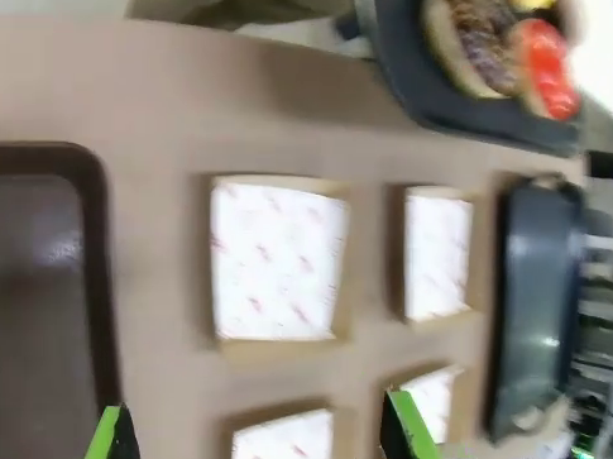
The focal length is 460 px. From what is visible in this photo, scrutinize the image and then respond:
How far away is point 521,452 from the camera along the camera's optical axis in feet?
2.326

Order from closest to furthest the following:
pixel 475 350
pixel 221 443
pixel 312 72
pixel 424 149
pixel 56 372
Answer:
pixel 56 372 < pixel 221 443 < pixel 312 72 < pixel 424 149 < pixel 475 350

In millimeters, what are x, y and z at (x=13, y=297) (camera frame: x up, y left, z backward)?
(-45, 203, -270)

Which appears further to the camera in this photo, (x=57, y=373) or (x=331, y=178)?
(x=331, y=178)

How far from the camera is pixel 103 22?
304mm

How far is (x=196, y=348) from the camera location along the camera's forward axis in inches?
14.07

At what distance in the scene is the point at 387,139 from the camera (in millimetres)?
474

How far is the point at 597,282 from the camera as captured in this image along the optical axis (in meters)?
2.166

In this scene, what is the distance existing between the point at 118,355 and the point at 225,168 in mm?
173

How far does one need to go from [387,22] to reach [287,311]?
25.5cm

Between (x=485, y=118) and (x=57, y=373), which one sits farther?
(x=485, y=118)

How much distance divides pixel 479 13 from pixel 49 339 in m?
0.388

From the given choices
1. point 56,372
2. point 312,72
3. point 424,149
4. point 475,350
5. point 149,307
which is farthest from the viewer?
point 475,350

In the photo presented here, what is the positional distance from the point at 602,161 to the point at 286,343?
8.912 feet

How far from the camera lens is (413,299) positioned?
1.637 ft

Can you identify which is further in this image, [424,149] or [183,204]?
[424,149]

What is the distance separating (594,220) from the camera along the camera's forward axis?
2.275 metres

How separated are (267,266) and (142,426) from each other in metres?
0.173

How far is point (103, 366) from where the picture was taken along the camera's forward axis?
0.998 feet

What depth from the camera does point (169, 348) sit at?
345mm

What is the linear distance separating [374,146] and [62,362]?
0.353m

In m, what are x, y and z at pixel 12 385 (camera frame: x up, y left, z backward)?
(-0.110, 0.211, -0.268)

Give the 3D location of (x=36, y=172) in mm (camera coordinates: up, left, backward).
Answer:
(42, 185, -276)
